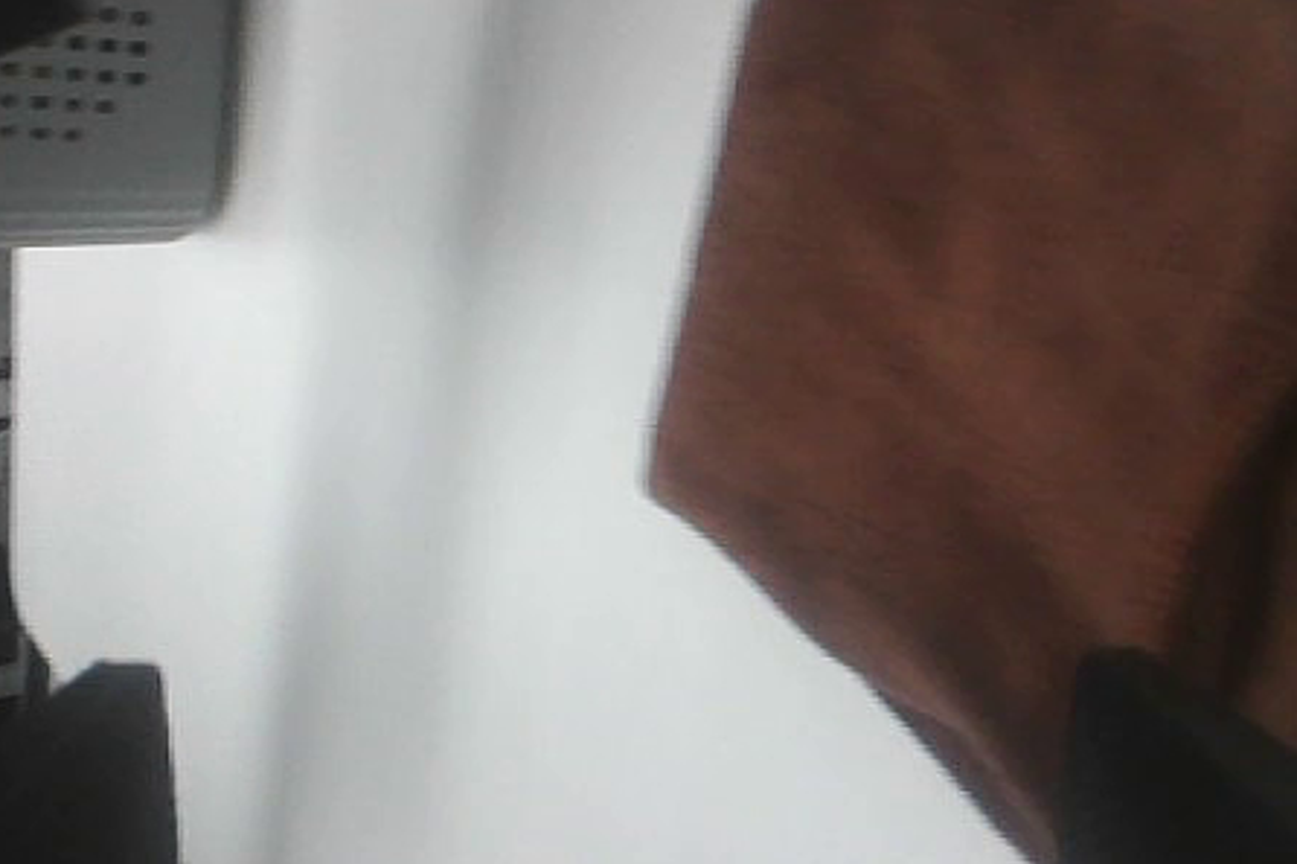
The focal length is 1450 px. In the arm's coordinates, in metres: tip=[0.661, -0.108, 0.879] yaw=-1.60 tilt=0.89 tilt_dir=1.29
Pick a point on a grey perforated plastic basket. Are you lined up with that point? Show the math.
Grey perforated plastic basket: pixel (91, 135)
Where the gripper would land if lowered straight down: (1290, 518)
Offset right in the image ≈ -0.362 m
Offset up in the image ≈ 0.048 m
Image right, in the arm's axes = (cos(yaw), sin(yaw)) = (cos(-1.60), sin(-1.60)) = (-0.029, -1.000)
Image up, in the arm's axes = (-sin(yaw), cos(yaw)) = (1.000, -0.029)
Move = offset right × image right + offset up × image up = -0.362 × (-0.029, -1.000) + 0.048 × (1.000, -0.029) = (0.058, 0.361) m
Goal = tip + move = (0.661, -0.108) + (0.058, 0.361) = (0.719, 0.253) m
Distance to move = √(0.058² + 0.361²) = 0.366 m
Lined up (within 0.02 m)? 0.366 ≥ 0.02, so no
